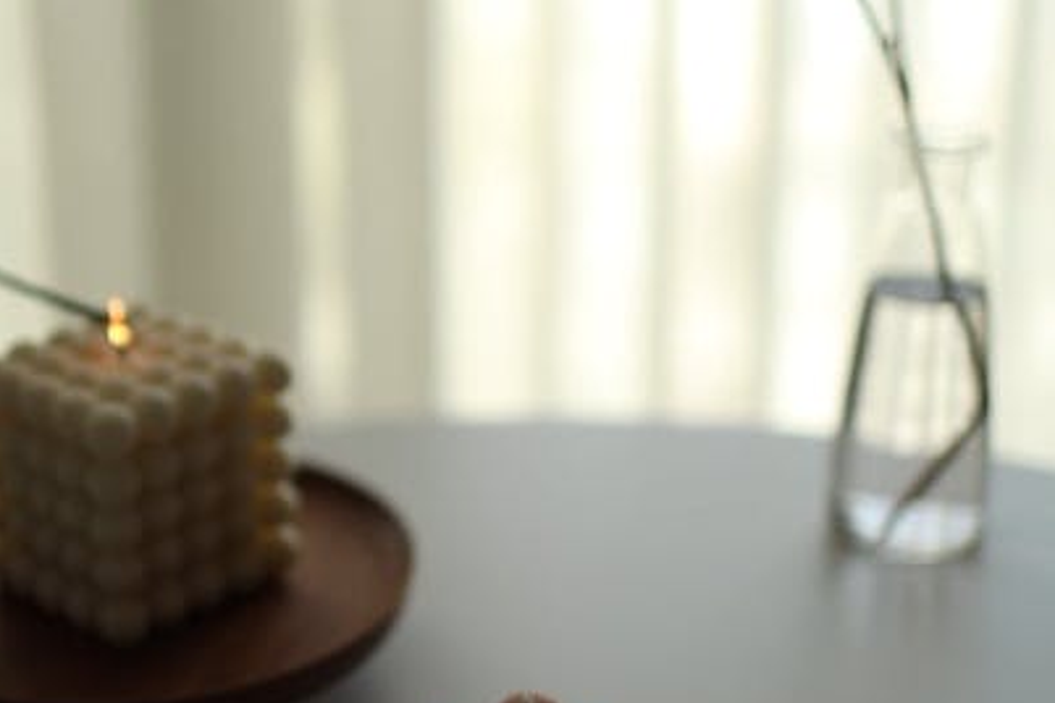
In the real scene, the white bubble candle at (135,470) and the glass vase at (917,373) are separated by 28.5 cm, point to point.
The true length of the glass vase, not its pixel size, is 14.2 cm.
